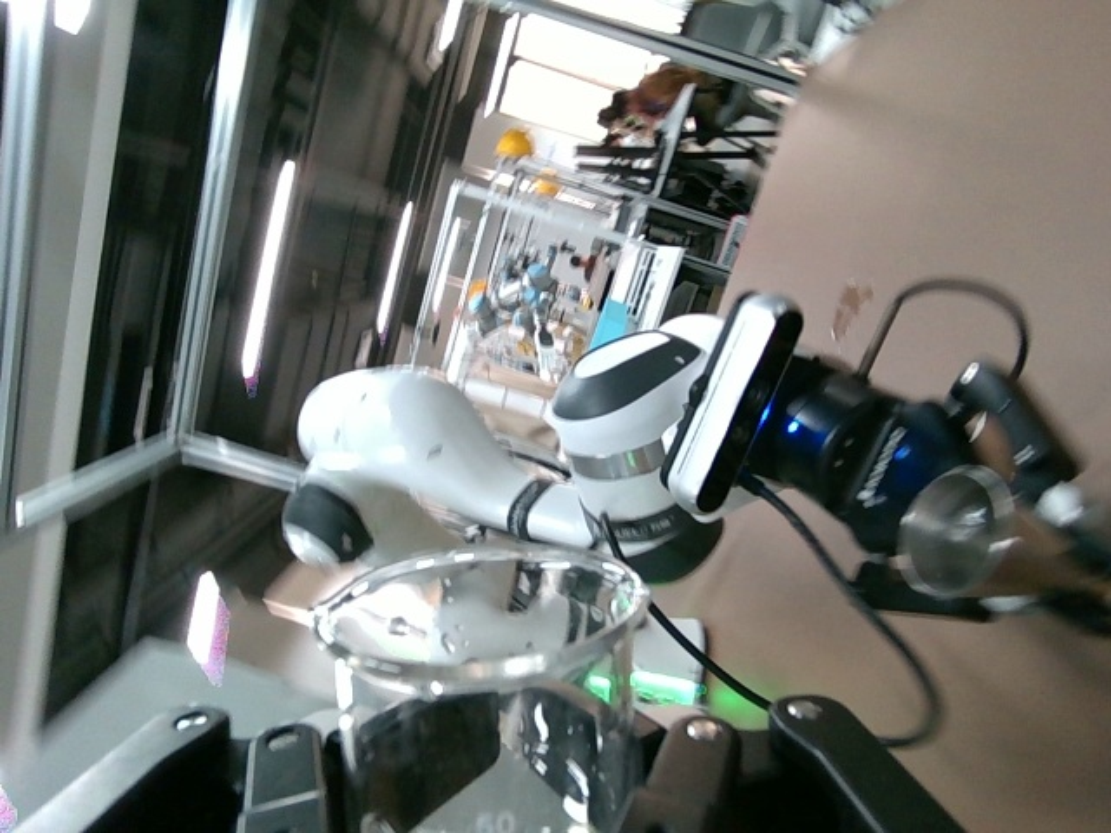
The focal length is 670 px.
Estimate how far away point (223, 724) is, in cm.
10.1
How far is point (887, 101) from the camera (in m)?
0.924
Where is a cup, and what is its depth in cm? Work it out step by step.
Location: (483, 658)
Opposite edges: (337, 689), (631, 689)
Span in pixels = 631 - 337 = 294 px
Real span ≈ 4.6 cm
Depth = focal length · real span / span in pixels = 670 · 4.6 / 294 = 10.5 cm
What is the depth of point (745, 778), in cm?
10.0
